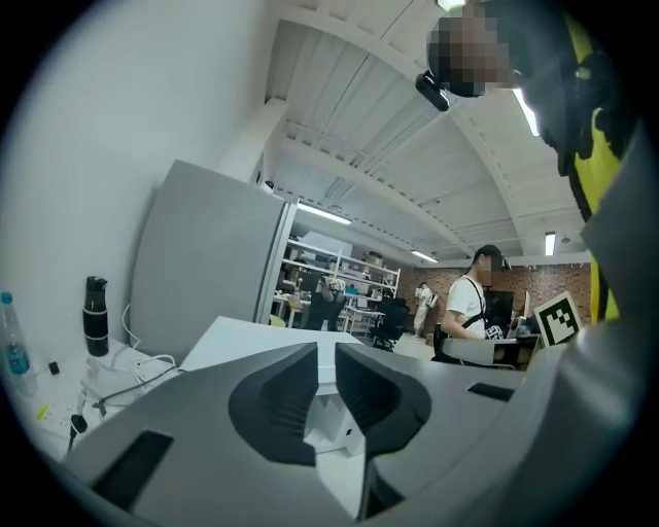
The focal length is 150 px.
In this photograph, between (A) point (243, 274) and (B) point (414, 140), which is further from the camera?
(B) point (414, 140)

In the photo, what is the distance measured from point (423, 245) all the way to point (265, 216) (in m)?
4.805

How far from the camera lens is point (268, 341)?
340mm

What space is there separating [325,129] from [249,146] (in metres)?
1.022

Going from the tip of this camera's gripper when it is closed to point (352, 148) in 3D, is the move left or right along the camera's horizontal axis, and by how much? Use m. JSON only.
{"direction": "right", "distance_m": 0.273}

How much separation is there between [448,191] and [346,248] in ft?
9.626

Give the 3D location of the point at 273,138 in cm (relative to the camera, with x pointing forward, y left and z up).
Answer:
(130.3, 59.8, 130.7)

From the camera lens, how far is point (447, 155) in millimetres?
1380

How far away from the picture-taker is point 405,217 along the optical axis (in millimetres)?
3127

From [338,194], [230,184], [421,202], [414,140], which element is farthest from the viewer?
[338,194]

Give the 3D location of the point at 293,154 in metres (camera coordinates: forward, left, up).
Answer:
(1.886, 0.519, 1.531)

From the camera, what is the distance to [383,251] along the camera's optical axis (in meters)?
4.496

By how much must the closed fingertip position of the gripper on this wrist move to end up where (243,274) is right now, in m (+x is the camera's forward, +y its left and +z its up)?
(0.435, 0.339, 0.015)

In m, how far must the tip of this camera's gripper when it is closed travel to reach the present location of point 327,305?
1.992

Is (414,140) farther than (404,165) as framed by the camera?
No

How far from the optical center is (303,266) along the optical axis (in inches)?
124.71

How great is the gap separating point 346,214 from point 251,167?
115.25 inches

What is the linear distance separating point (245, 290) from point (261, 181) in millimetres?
1528

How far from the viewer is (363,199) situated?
290.8cm

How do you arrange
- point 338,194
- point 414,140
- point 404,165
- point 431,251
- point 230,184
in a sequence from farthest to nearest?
point 431,251, point 338,194, point 404,165, point 414,140, point 230,184

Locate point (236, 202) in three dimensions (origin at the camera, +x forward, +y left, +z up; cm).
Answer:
(52.3, 36.4, 23.9)

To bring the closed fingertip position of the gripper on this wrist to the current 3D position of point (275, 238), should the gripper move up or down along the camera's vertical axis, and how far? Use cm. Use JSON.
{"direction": "up", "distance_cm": 15.8}

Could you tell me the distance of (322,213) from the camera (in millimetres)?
2978

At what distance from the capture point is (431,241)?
3851mm

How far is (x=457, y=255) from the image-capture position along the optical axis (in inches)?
157.19

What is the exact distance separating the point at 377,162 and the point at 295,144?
1.171 metres
